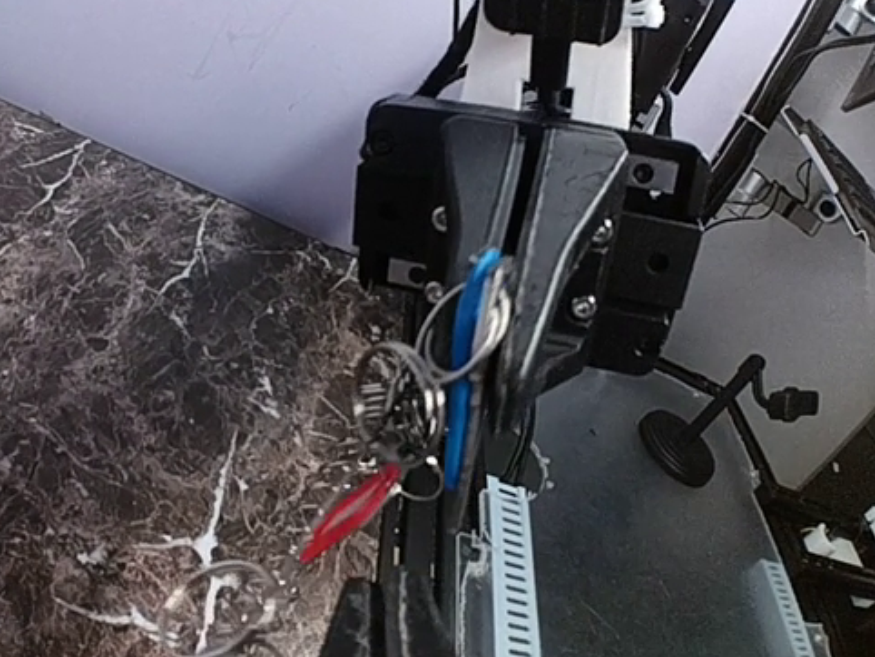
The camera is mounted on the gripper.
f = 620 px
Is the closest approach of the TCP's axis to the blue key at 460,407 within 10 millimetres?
no
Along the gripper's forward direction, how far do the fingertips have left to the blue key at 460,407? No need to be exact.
21 millimetres
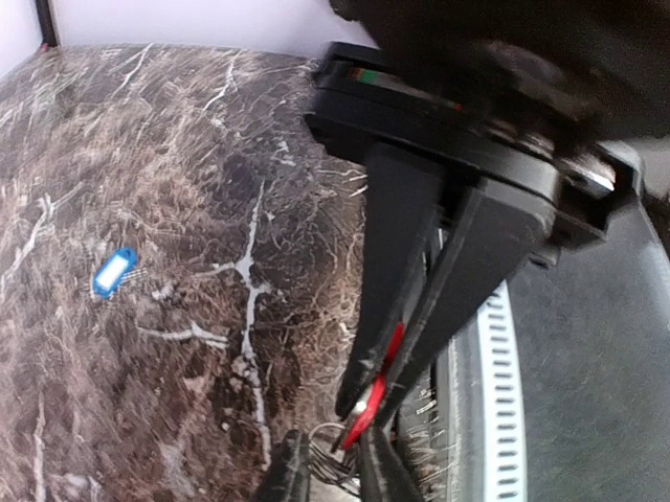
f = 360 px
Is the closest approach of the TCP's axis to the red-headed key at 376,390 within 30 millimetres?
yes
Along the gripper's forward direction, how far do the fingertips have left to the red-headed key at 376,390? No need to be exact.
7 millimetres
